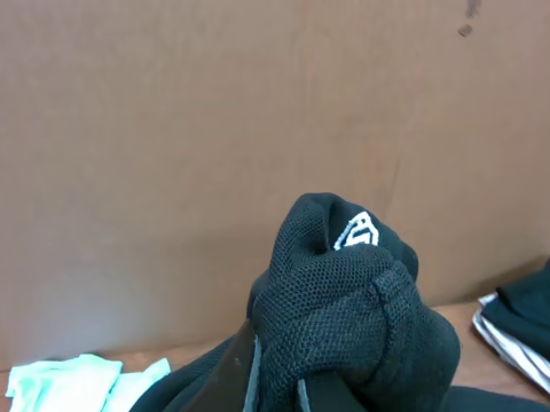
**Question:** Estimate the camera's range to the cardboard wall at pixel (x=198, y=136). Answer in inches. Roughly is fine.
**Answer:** That's 16 in.

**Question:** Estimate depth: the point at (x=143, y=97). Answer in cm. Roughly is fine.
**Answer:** Depth: 38 cm.

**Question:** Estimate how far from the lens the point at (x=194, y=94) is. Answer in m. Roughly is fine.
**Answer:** That's 0.38 m.

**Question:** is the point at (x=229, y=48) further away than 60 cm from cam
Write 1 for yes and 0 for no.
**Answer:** 0

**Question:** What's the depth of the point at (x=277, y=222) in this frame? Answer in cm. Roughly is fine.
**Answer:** About 53 cm from the camera.

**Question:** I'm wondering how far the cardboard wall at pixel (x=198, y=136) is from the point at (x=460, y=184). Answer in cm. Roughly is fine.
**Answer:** 39 cm or so.

